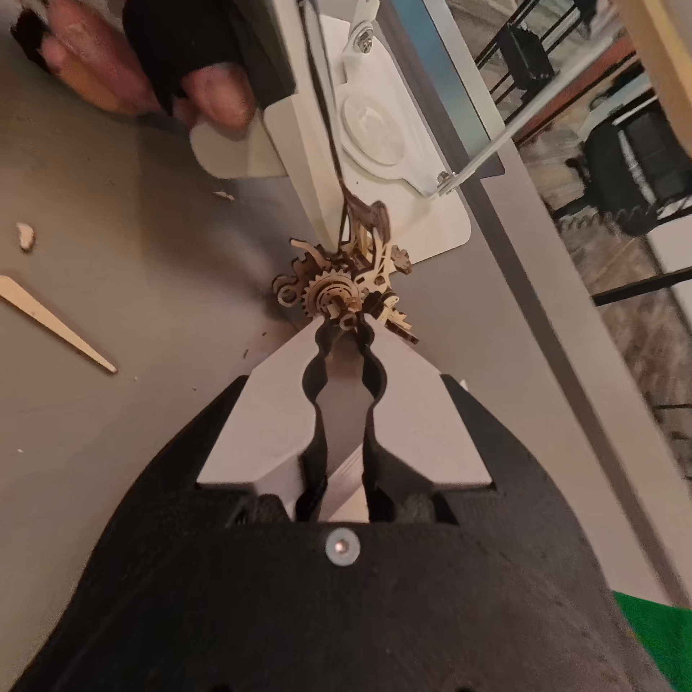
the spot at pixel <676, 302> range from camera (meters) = 3.29
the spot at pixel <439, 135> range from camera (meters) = 0.31
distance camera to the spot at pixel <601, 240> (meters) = 2.57
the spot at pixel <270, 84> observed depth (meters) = 0.10
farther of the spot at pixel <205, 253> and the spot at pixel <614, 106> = spot at pixel <614, 106>
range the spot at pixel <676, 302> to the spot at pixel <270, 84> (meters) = 4.96
